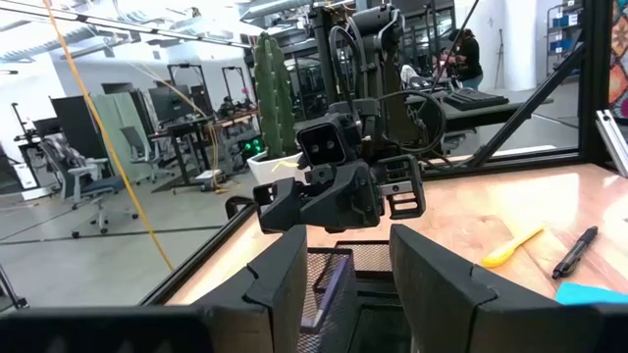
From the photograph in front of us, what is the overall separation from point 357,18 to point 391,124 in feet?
0.801

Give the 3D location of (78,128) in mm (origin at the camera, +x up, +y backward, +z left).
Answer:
(564, -3468, 2621)

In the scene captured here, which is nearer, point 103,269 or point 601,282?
point 601,282

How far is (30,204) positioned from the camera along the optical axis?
4.623 meters

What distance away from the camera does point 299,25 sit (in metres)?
4.892

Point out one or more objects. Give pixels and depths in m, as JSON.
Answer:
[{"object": "organizer", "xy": [338, 279], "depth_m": 0.280}]

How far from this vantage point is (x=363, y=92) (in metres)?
0.463

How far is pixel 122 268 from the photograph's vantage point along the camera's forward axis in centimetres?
245.2

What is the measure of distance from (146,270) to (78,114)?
7.353 ft

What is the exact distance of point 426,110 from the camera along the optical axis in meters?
1.172

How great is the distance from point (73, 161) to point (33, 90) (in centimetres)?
209.6

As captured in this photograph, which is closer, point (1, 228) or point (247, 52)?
point (1, 228)

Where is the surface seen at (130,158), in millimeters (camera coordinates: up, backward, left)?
(349, -5077, 3002)

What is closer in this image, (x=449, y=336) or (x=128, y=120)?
(x=449, y=336)

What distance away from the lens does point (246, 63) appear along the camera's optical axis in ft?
17.141

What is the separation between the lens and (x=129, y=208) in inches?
156.81

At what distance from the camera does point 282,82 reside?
1.959 ft
